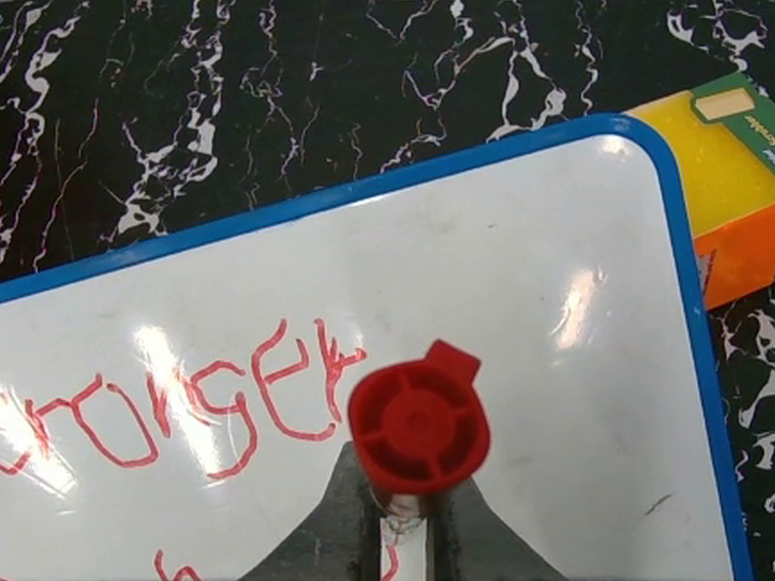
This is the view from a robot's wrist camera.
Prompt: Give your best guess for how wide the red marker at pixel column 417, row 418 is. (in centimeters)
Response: approx. 1.5cm

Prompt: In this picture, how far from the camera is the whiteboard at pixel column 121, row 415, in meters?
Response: approx. 0.217m

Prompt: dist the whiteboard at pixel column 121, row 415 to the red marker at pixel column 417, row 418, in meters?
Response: approx. 0.162m

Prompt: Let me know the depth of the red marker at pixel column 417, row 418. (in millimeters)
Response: approx. 84mm

